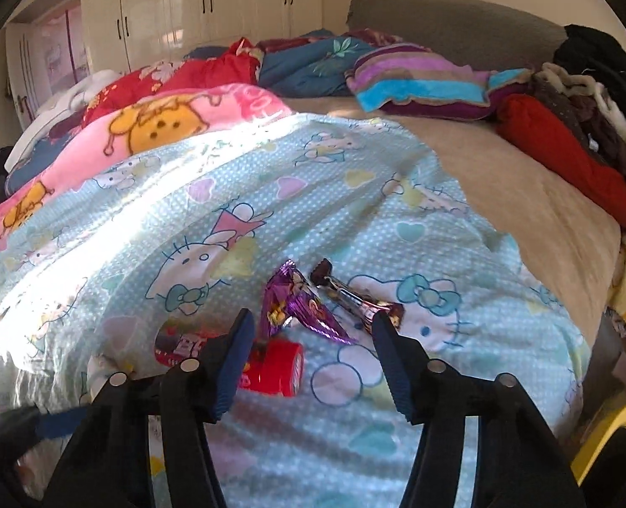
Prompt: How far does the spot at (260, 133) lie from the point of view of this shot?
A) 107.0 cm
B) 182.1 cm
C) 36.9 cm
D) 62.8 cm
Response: C) 36.9 cm

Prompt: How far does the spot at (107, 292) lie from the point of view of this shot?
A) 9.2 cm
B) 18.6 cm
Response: B) 18.6 cm

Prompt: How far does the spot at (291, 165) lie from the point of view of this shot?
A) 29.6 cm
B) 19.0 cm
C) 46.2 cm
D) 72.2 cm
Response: A) 29.6 cm

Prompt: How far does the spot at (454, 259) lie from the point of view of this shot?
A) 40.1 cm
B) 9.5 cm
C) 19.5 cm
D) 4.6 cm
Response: C) 19.5 cm

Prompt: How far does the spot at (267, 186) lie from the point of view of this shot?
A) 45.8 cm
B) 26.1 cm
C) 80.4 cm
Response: B) 26.1 cm

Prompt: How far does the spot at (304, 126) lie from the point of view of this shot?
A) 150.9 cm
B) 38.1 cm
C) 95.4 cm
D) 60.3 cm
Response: B) 38.1 cm

